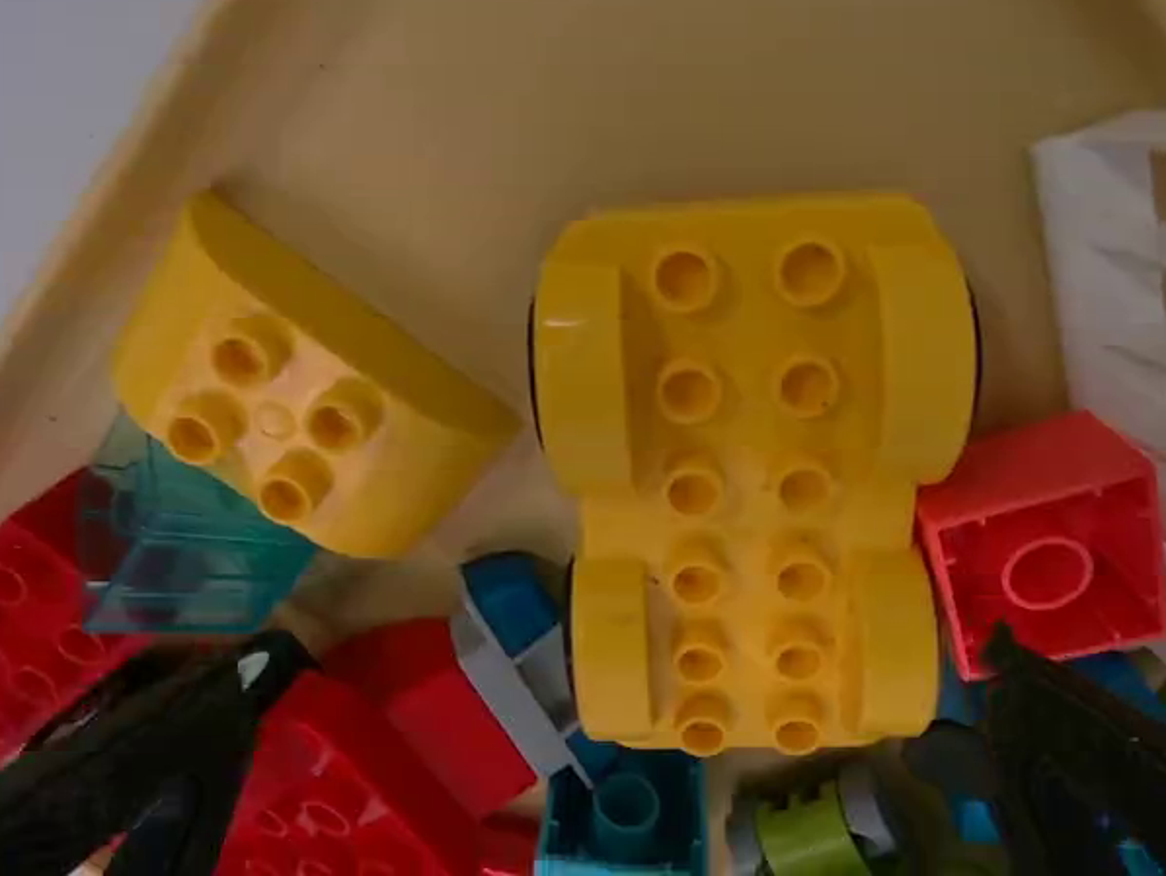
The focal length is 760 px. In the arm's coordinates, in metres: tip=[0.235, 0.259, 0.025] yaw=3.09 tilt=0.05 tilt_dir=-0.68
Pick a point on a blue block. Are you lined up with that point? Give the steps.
Blue block: at (182, 555)
Where the gripper would land: (623, 561)
Offset right in the picture ≈ -0.074 m
Offset up in the picture ≈ -0.002 m
Picture right, in the arm's axes = (cos(yaw), sin(yaw)) = (cos(3.09), sin(3.09)) = (-0.999, 0.052)
Picture up, in the arm's axes = (-sin(yaw), cos(yaw)) = (-0.052, -0.999)
Move = offset right × picture right + offset up × picture up = -0.074 × (-0.999, 0.052) + (-0.002) × (-0.052, -0.999) = (0.074, -0.002) m
Goal = tip + move = (0.235, 0.259) + (0.074, -0.002) = (0.309, 0.257) m
Length of the move = √(0.074² + (-0.002)²) = 0.074 m
Lined up (within 0.02 m)? 0.074 ≥ 0.02, so no
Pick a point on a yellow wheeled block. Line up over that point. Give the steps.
Yellow wheeled block: at (755, 367)
Where the gripper would land: (623, 561)
Offset right in the picture ≈ 0.018 m
Offset up in the picture ≈ 0.032 m
Picture right, in the arm's axes = (cos(yaw), sin(yaw)) = (cos(3.09), sin(3.09)) = (-0.999, 0.052)
Picture up, in the arm's axes = (-sin(yaw), cos(yaw)) = (-0.052, -0.999)
Move = offset right × picture right + offset up × picture up = 0.018 × (-0.999, 0.052) + 0.032 × (-0.052, -0.999) = (-0.020, -0.031) m
Goal = tip + move = (0.235, 0.259) + (-0.020, -0.031) = (0.215, 0.228) m
Length of the move = √((-0.020)² + (-0.031)²) = 0.037 m
Already lined up (within 0.02 m)? 0.037 ≥ 0.02, so no
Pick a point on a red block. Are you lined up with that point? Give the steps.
Red block: at (1040, 533)
Where the gripper would land: (623, 561)
Offset right in the picture ≈ 0.064 m
Offset up in the picture ≈ 0.006 m
Picture right, in the arm's axes = (cos(yaw), sin(yaw)) = (cos(3.09), sin(3.09)) = (-0.999, 0.052)
Picture up, in the arm's axes = (-sin(yaw), cos(yaw)) = (-0.052, -0.999)
Move = offset right × picture right + offset up × picture up = 0.064 × (-0.999, 0.052) + 0.006 × (-0.052, -0.999) = (-0.064, -0.003) m
Goal = tip + move = (0.235, 0.259) + (-0.064, -0.003) = (0.171, 0.256) m
Length of the move = √((-0.064)² + (-0.003)²) = 0.064 m
Lined up (within 0.02 m)? 0.064 ≥ 0.02, so no
